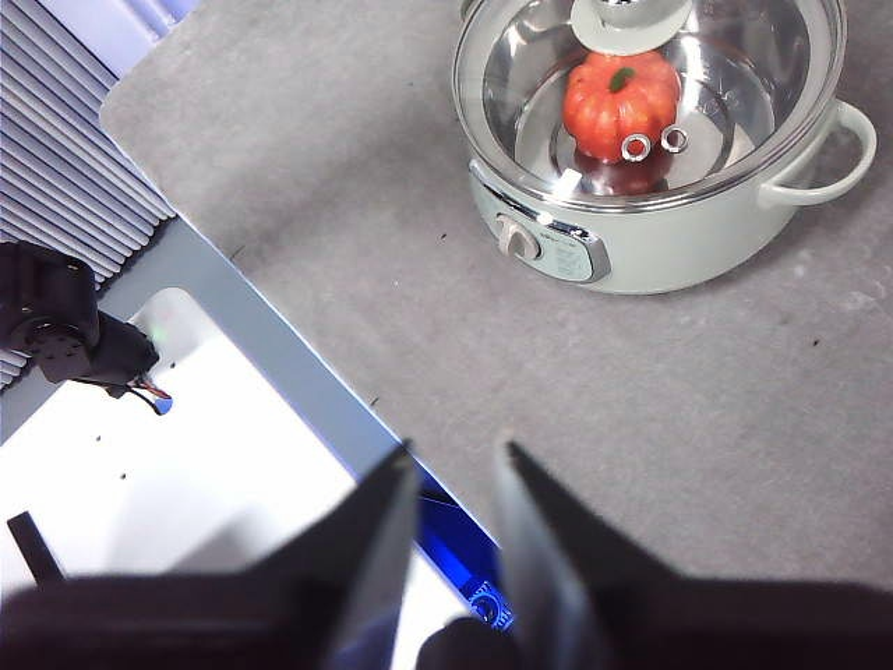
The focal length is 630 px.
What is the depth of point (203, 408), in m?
0.568
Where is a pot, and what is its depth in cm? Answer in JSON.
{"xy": [662, 224], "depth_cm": 37.3}
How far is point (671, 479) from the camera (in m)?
0.432
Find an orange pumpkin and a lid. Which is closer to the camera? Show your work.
Orange pumpkin: pixel (621, 97), depth ~ 42.8 cm
Lid: pixel (695, 91), depth ~ 50.2 cm
Comparison: 42.8 < 50.2
Closer: orange pumpkin
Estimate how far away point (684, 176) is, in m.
0.483
